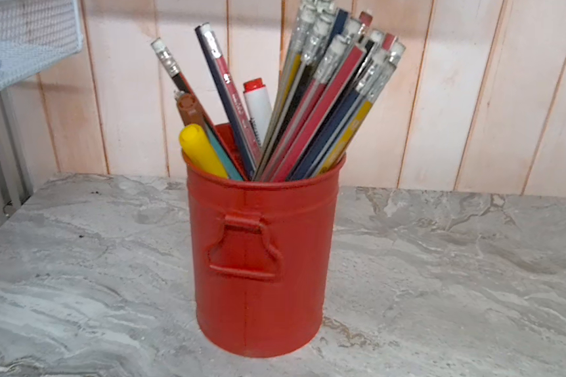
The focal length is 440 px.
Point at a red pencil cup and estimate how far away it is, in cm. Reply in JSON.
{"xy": [261, 228], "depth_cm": 22.6}
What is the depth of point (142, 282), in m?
0.34
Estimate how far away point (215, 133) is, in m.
0.24
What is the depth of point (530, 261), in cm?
37.6
